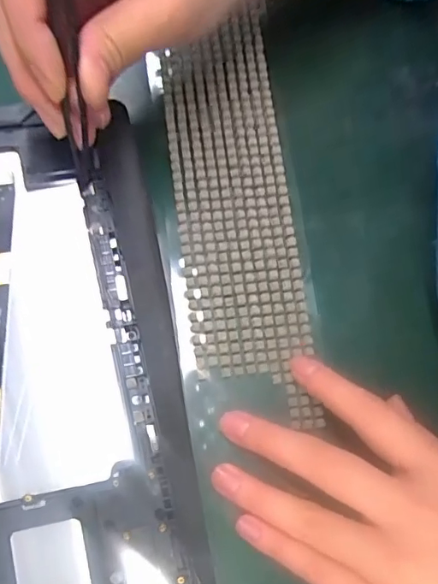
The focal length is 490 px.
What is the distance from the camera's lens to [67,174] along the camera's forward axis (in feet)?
0.791

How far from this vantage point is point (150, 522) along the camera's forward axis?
176 millimetres

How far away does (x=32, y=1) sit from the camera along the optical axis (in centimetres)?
19.3

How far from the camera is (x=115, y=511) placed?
6.98 inches

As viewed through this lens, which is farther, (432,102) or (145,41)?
(432,102)

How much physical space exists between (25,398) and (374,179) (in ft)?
0.707

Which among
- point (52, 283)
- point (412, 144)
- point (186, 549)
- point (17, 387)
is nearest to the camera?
point (186, 549)

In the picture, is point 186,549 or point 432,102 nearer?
point 186,549

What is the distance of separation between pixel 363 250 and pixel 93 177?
0.451 feet

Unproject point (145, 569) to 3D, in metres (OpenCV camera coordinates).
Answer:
(-0.028, 0.106, 0.168)

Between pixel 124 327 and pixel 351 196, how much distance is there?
0.146 m

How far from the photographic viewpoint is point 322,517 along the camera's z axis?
185 mm

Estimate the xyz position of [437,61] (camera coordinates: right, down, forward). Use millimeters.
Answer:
(125, -123, 331)

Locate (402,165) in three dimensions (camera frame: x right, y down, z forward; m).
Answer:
(0.101, -0.063, 0.303)

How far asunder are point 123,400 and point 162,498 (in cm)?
4.3

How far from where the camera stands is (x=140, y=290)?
0.225 metres

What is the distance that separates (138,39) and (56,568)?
206mm

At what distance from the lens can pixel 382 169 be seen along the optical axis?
0.299 meters

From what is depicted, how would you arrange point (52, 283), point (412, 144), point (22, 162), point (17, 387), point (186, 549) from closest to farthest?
1. point (186, 549)
2. point (17, 387)
3. point (52, 283)
4. point (22, 162)
5. point (412, 144)

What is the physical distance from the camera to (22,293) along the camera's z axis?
0.704 ft

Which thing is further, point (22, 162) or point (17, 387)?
point (22, 162)

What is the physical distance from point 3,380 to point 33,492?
0.158 ft

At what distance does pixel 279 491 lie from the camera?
0.198 m
